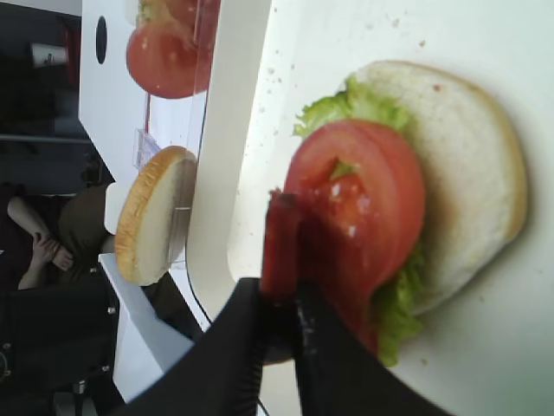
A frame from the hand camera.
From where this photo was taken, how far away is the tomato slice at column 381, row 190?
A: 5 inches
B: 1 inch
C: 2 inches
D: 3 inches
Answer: A
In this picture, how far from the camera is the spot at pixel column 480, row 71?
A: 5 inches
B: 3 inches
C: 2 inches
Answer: A
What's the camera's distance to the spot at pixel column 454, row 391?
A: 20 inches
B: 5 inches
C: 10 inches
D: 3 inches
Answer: B
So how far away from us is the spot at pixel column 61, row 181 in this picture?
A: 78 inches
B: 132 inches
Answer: B
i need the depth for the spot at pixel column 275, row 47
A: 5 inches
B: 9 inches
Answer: B
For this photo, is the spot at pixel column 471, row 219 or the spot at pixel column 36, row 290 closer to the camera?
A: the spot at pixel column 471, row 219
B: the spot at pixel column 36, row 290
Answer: A
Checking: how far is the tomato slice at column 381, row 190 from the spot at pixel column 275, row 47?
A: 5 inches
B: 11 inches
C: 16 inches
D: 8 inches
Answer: A
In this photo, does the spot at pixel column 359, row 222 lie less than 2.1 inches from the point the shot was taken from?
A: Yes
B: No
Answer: B
